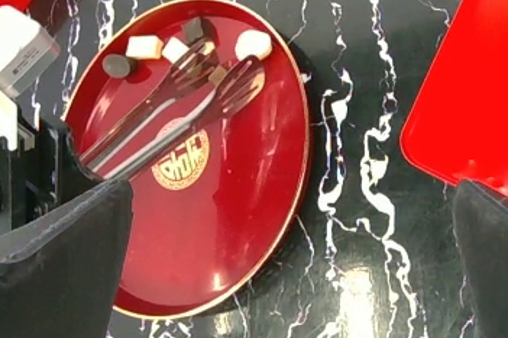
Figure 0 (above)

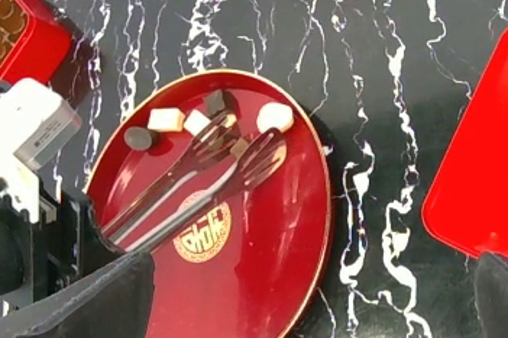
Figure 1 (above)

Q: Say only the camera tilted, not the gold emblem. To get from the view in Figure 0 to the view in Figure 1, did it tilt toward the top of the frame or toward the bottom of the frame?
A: Toward the top of the frame
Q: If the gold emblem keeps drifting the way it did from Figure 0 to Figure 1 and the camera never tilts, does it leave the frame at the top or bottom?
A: Bottom
